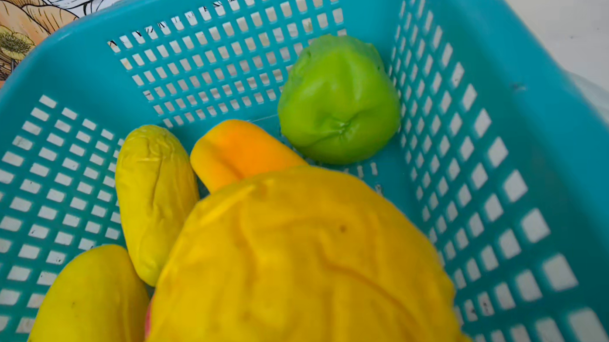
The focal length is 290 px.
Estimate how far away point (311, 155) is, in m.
0.170
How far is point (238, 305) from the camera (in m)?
0.061
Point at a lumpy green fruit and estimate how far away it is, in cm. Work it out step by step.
Location: (337, 99)
Endpoints: (281, 127), (388, 76)
Size in the image = √((388 − 281)² + (127 − 76)²) = 119 px
Real size ≈ 6.4 cm
Depth = focal length × real size ÷ size in the image = 290 × 6.4 ÷ 119 = 15.6 cm
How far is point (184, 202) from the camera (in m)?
0.175
